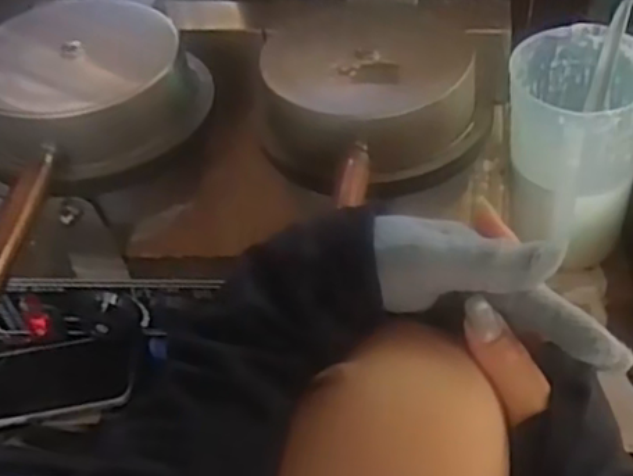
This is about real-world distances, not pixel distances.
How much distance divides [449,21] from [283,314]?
460mm

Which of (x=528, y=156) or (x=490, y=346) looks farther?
(x=528, y=156)

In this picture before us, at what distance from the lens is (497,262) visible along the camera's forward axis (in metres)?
0.323

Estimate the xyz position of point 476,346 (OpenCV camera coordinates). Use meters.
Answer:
(0.068, 0.046, 0.334)

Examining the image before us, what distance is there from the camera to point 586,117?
2.228 feet

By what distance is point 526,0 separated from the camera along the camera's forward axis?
1136 mm

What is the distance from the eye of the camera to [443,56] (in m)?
0.667

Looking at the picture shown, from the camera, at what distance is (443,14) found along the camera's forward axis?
0.726m

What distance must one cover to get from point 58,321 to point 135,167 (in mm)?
171

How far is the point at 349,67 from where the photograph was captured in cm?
67.4

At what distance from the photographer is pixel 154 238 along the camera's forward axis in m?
0.795

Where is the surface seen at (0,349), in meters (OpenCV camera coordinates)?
(-0.304, 0.112, 0.843)

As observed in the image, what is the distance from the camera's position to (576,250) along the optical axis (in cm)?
76.4

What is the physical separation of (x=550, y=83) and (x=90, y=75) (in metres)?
0.421

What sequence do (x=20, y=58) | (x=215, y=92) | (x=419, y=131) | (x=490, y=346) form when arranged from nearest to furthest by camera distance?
(x=490, y=346)
(x=419, y=131)
(x=20, y=58)
(x=215, y=92)

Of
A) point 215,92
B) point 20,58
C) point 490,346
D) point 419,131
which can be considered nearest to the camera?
point 490,346

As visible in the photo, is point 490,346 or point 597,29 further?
point 597,29

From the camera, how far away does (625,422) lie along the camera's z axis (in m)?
0.668

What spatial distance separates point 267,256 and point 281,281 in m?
0.017

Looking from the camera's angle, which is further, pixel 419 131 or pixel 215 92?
pixel 215 92

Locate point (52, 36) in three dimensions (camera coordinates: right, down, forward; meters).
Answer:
(-0.213, -0.162, 0.741)

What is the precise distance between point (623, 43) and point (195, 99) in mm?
399

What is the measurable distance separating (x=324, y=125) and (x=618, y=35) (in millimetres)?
316
